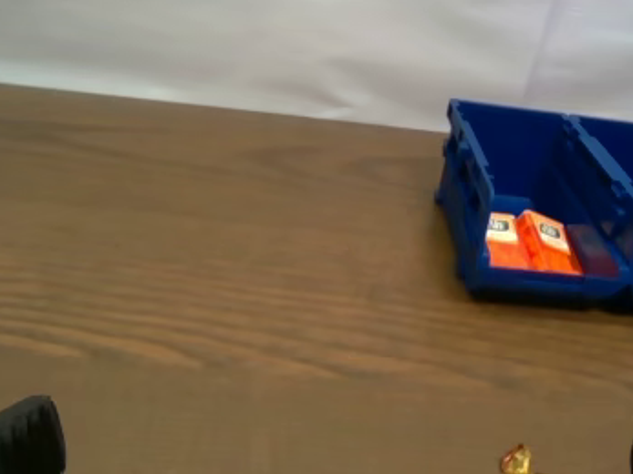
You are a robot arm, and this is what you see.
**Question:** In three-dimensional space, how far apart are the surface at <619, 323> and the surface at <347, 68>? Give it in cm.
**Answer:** Looks like 34.0 cm.

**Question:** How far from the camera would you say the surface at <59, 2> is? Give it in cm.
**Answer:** It's 55.4 cm away.

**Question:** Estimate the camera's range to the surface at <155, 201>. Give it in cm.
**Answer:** The surface at <155, 201> sits about 44.4 cm away.

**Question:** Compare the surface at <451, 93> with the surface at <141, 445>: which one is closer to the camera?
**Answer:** The surface at <141, 445> is nearer.

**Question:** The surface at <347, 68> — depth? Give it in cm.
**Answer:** The surface at <347, 68> sits about 57.6 cm away.

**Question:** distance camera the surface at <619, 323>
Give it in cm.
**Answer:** Roughly 38.4 cm.

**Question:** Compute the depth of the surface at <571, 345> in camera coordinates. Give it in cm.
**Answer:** That's 36.3 cm.

